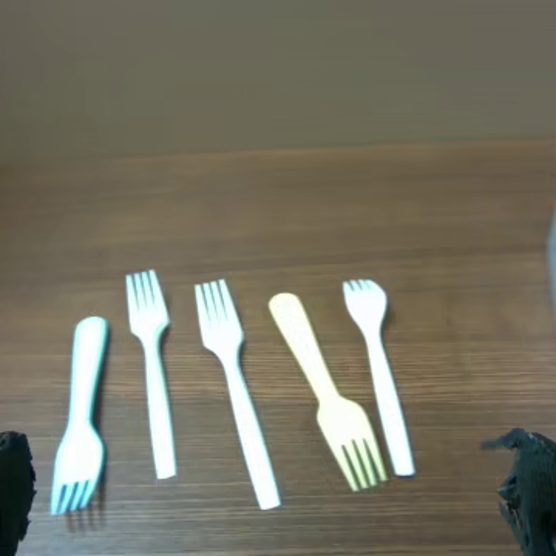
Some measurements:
lateral correction for the white fork at <147, 309>: Left.
gripper tip distance to the pale handle at <284, 303>: 27.9 centimetres.
camera depth of the white fork at <147, 309>: 38.2 centimetres.
